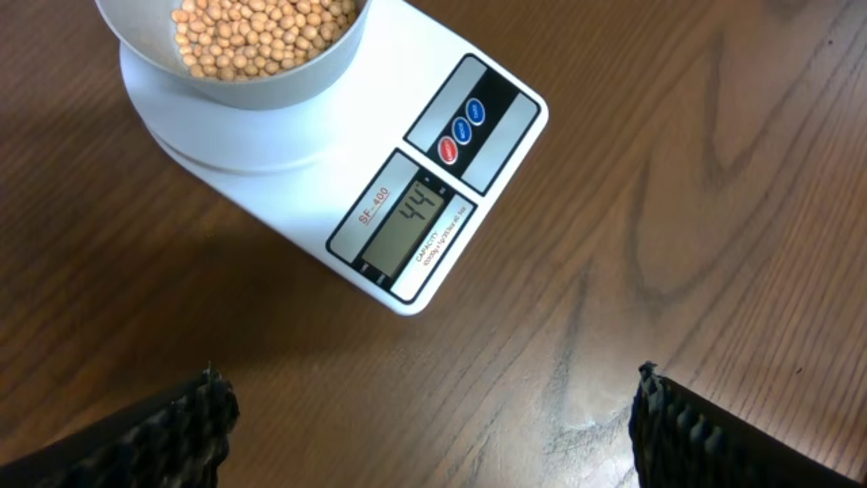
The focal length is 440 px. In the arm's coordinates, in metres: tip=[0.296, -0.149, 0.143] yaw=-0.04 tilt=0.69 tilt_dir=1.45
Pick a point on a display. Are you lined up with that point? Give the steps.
Display: at (413, 214)
Going straight down, the gripper lands at: (418, 368)
Gap right in the image ≈ -0.004 m
Gap up in the image ≈ 0.081 m
Image right, in the arm's axes = (cos(yaw), sin(yaw)) = (cos(-0.04), sin(-0.04)) = (0.999, -0.040)
Image up, in the arm's axes = (-sin(yaw), cos(yaw)) = (0.040, 0.999)
Move = gap right × image right + gap up × image up = -0.004 × (0.999, -0.040) + 0.081 × (0.040, 0.999) = (-0.001, 0.081) m
Goal = tip + move = (0.296, -0.149) + (-0.001, 0.081) = (0.295, -0.068) m
Distance to move = √((-0.001)² + 0.081²) = 0.081 m
Lined up (within 0.02 m)? 0.081 ≥ 0.02, so no
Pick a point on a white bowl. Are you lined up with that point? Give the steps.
White bowl: at (140, 21)
Going straight down, the gripper lands at: (418, 368)
Gap right in the image ≈ -0.126 m
Gap up in the image ≈ 0.147 m
Image right, in the arm's axes = (cos(yaw), sin(yaw)) = (cos(-0.04), sin(-0.04)) = (0.999, -0.040)
Image up, in the arm's axes = (-sin(yaw), cos(yaw)) = (0.040, 0.999)
Move = gap right × image right + gap up × image up = -0.126 × (0.999, -0.040) + 0.147 × (0.040, 0.999) = (-0.120, 0.152) m
Goal = tip + move = (0.296, -0.149) + (-0.120, 0.152) = (0.176, 0.003) m
Distance to move = √((-0.120)² + 0.152²) = 0.194 m
Lined up (within 0.02 m)? 0.194 ≥ 0.02, so no
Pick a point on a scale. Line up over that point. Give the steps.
Scale: at (371, 168)
Going straight down, the gripper lands at: (418, 368)
Gap right in the image ≈ -0.028 m
Gap up in the image ≈ 0.104 m
Image right, in the arm's axes = (cos(yaw), sin(yaw)) = (cos(-0.04), sin(-0.04)) = (0.999, -0.040)
Image up, in the arm's axes = (-sin(yaw), cos(yaw)) = (0.040, 0.999)
Move = gap right × image right + gap up × image up = -0.028 × (0.999, -0.040) + 0.104 × (0.040, 0.999) = (-0.024, 0.105) m
Goal = tip + move = (0.296, -0.149) + (-0.024, 0.105) = (0.272, -0.044) m
Distance to move = √((-0.024)² + 0.105²) = 0.108 m
Lined up to begin with (within 0.02 m)? 0.108 ≥ 0.02, so no
